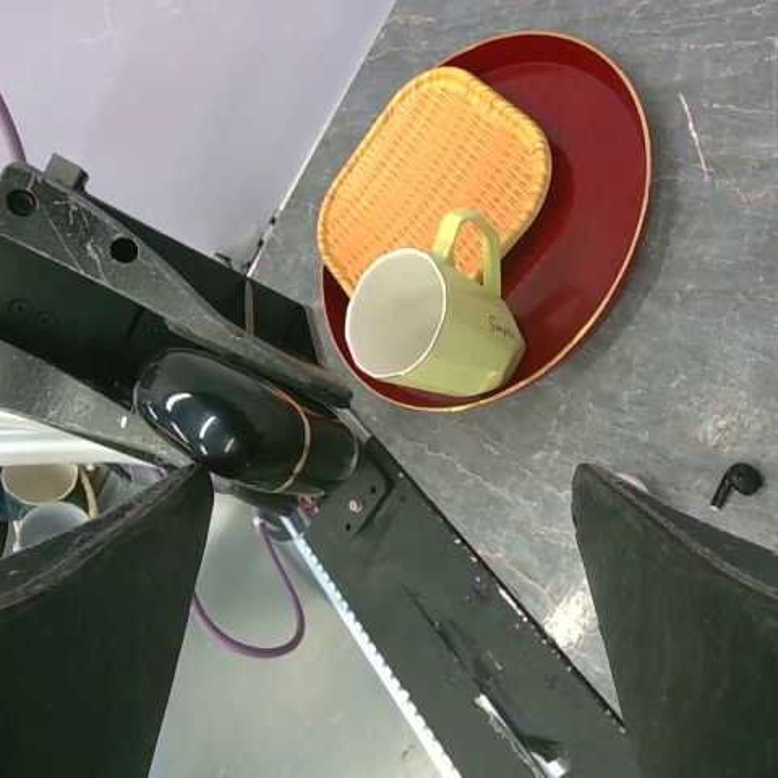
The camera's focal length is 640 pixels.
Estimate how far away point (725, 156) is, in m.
0.390
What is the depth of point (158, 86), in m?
0.624
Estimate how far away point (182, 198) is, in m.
0.704
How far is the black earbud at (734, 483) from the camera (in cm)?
34.0
